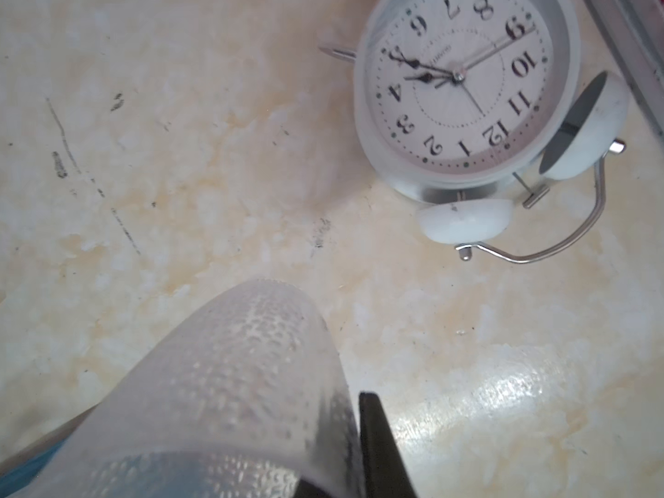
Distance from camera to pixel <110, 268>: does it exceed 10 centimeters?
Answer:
Yes.
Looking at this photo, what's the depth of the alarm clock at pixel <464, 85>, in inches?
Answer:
5.9
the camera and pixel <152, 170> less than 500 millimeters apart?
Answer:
Yes.
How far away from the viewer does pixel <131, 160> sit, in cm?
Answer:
25.7
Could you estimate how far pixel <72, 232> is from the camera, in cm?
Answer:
27.8
